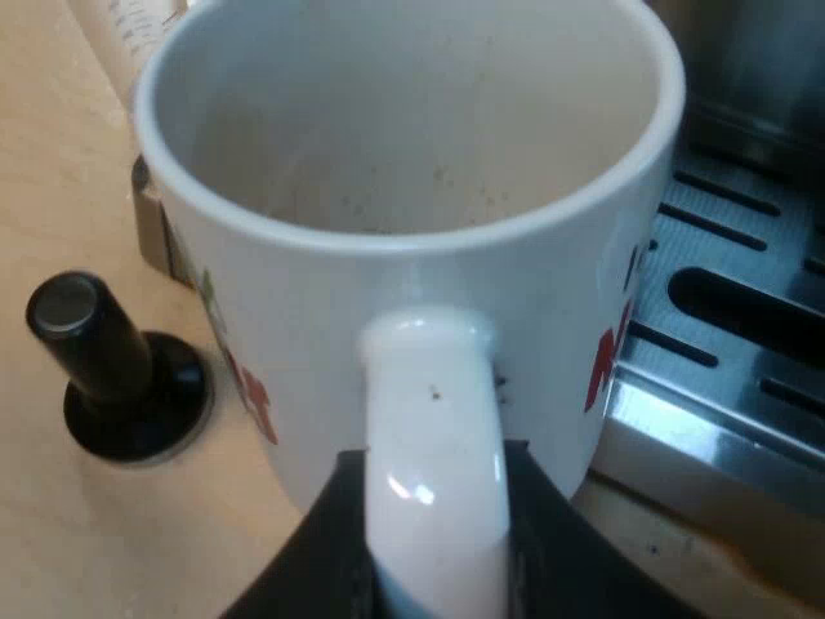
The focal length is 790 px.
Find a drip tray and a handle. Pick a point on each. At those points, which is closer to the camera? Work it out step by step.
Drip tray: at (714, 431), depth ≈ 22.3 cm
Handle: at (436, 476), depth ≈ 8.6 cm
Depths: 8.6 < 22.3
Answer: handle
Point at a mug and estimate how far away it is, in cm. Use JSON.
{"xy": [410, 190], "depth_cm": 17.5}
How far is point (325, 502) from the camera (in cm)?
8.8
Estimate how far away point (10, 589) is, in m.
0.26
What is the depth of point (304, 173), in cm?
16.2
